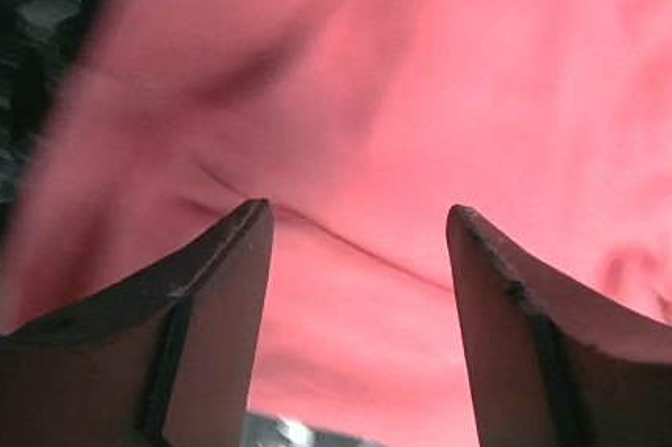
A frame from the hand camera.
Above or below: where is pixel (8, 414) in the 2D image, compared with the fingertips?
below
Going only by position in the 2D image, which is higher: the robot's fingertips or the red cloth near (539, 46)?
the red cloth near (539, 46)
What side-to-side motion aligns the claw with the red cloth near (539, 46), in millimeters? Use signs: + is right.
62
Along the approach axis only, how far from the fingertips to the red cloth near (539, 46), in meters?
0.081
